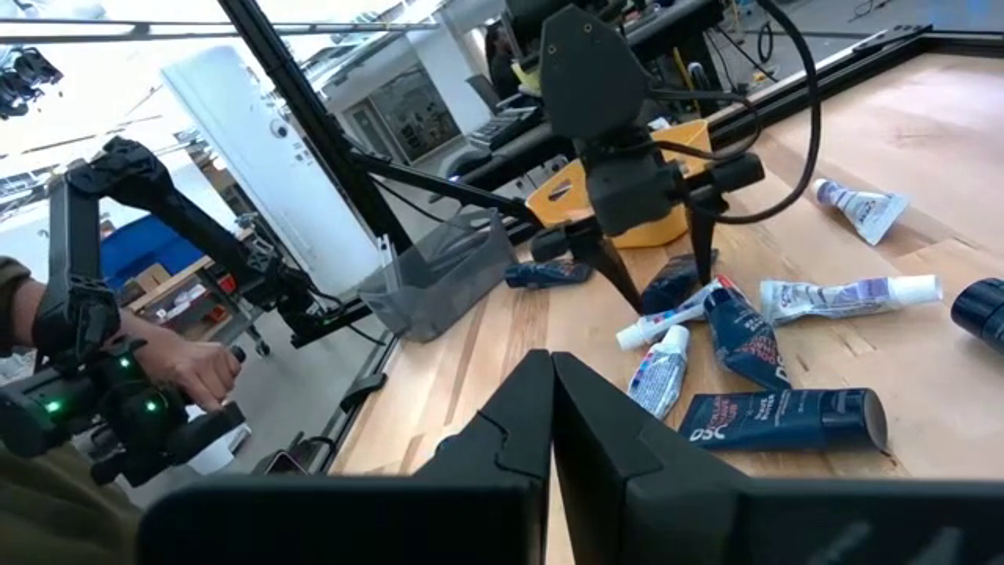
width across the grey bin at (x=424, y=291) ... 19.9 cm.
